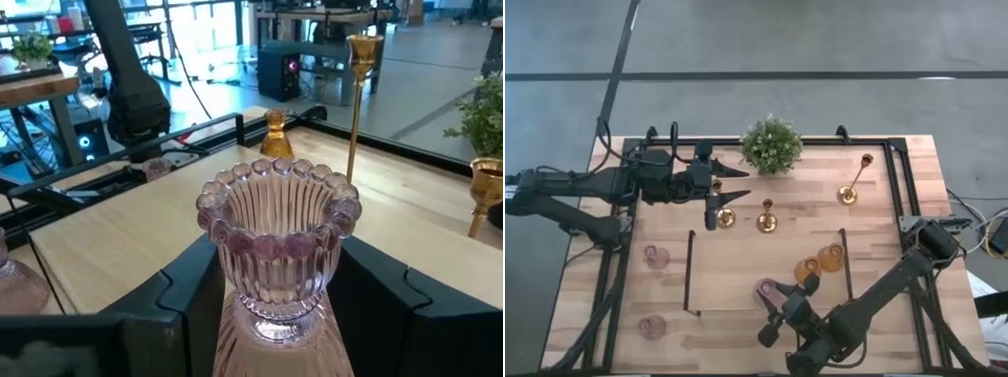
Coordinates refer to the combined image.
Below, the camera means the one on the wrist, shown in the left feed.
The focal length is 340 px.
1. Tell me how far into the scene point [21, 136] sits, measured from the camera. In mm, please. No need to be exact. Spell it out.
Two thousand two hundred sixteen millimetres
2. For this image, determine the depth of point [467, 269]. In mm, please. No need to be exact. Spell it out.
One hundred eighty-six millimetres
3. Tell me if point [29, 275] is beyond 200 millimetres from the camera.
Yes
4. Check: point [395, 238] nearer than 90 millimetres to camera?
No
